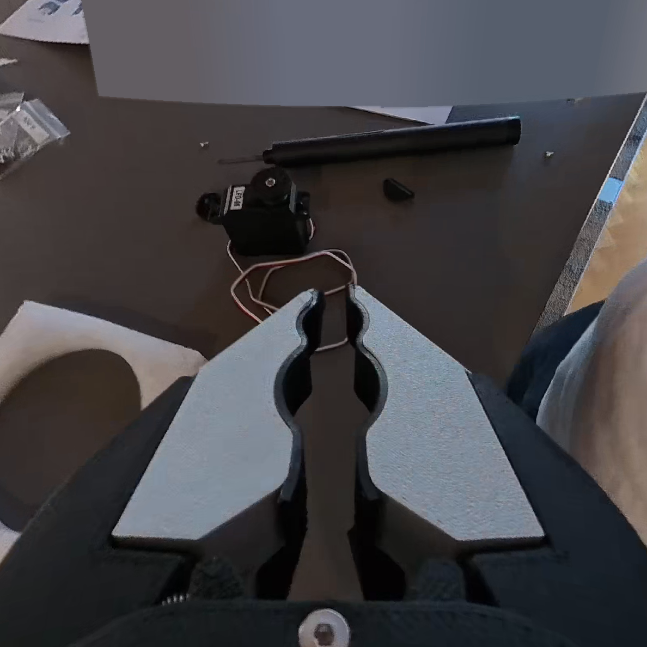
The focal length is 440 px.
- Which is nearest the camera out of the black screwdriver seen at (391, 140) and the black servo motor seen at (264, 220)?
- The black servo motor
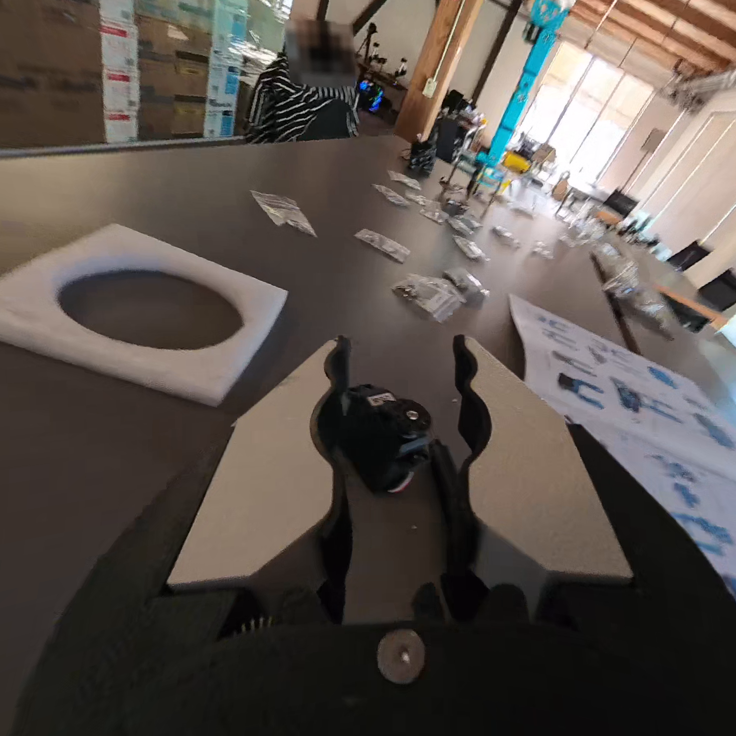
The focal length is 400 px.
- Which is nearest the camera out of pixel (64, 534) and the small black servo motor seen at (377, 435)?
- Pixel (64, 534)
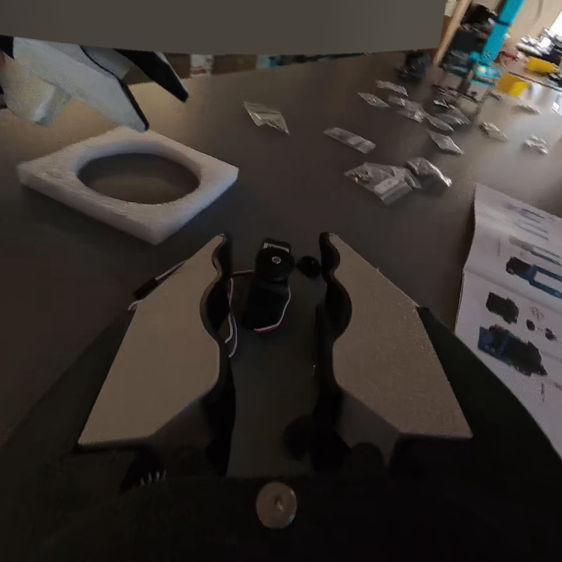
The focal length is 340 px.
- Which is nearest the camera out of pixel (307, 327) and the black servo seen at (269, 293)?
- The black servo seen at (269, 293)
